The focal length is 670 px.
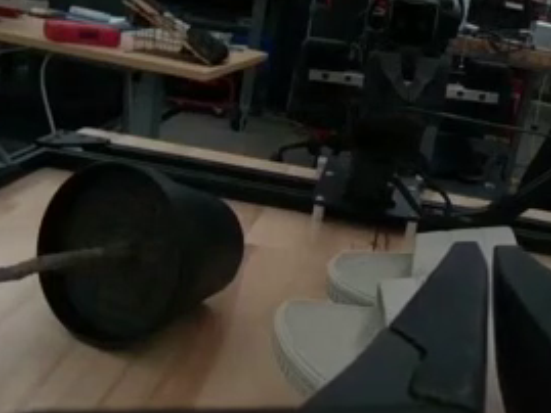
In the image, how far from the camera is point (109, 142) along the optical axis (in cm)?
90.6

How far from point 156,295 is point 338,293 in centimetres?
12.4

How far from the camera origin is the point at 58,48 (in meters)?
2.240

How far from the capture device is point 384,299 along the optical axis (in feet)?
1.250

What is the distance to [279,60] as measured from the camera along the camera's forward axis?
4.624 meters

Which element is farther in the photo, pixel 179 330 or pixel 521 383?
pixel 179 330

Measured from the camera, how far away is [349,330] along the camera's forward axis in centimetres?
39.6

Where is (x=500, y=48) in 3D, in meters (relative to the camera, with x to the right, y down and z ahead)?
(0.907, -0.646, 2.556)

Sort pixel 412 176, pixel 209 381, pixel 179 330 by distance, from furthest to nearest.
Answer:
1. pixel 412 176
2. pixel 179 330
3. pixel 209 381

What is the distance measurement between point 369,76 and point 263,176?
257mm

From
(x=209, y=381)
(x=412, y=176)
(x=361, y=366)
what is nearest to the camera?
(x=361, y=366)

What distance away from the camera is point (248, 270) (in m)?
0.621

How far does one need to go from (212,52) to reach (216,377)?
2.022 m

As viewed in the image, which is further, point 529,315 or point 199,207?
point 199,207

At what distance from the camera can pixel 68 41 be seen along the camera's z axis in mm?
2296

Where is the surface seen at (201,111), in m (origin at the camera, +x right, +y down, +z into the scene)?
(-0.463, -0.633, 4.569)

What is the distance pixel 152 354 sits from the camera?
0.482m

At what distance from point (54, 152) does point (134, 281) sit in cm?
39.6

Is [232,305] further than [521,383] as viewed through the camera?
Yes

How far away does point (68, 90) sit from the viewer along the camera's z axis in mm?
2990

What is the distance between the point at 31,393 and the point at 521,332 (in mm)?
402

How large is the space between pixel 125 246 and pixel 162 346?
0.074m

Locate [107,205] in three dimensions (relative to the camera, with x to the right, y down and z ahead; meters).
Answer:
(-0.111, -0.002, 0.493)
